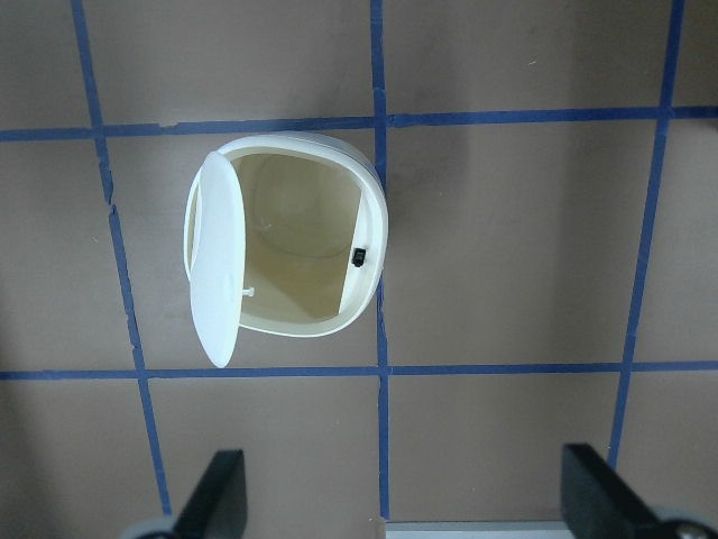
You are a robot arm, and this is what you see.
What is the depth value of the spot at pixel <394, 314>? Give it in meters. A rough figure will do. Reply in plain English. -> Looking through the camera, the spot at pixel <394, 314> is about 0.49 m away.
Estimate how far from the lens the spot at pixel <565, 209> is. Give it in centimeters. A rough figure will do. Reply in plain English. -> The spot at pixel <565, 209> is at a depth of 45 cm.
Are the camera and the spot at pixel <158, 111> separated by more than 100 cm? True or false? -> false
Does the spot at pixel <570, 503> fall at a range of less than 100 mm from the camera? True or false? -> false
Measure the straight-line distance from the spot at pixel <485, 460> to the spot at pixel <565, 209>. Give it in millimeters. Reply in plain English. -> Going straight from the spot at pixel <485, 460> to the spot at pixel <565, 209> covers 273 mm.
